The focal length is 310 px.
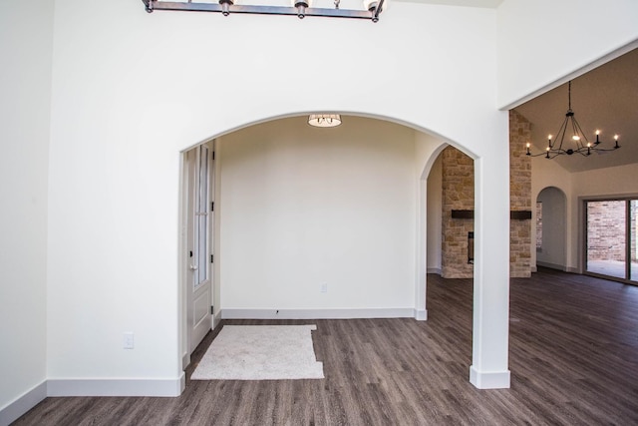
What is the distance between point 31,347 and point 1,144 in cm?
151

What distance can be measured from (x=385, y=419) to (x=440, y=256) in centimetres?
679

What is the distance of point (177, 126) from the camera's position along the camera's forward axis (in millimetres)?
2568

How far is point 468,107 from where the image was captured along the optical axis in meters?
2.72

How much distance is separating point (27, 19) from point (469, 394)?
4504mm

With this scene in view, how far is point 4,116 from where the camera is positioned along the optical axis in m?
2.14

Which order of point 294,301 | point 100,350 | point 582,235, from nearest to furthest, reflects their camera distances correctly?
point 100,350 → point 294,301 → point 582,235

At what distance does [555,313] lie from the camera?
4.86m

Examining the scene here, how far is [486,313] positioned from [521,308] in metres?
3.16

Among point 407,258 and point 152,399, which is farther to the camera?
point 407,258

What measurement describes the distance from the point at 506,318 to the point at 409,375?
3.30 feet

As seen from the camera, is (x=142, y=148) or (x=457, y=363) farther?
(x=457, y=363)

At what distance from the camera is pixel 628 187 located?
7137 millimetres

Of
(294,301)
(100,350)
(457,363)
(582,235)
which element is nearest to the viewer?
(100,350)

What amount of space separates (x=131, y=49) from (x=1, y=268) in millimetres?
1886

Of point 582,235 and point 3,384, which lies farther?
point 582,235

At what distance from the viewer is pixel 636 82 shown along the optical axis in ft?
16.5

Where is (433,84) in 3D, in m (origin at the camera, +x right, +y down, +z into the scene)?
(0.99, -1.12, 2.71)

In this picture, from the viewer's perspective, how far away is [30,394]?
2.34 metres

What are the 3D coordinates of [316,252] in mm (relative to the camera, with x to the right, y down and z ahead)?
(-36, 569, 4453)

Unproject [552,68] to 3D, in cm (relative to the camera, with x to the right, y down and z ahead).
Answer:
(161, -100, 215)

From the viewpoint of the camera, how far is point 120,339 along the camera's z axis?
2543 millimetres

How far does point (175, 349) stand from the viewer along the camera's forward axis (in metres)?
2.55
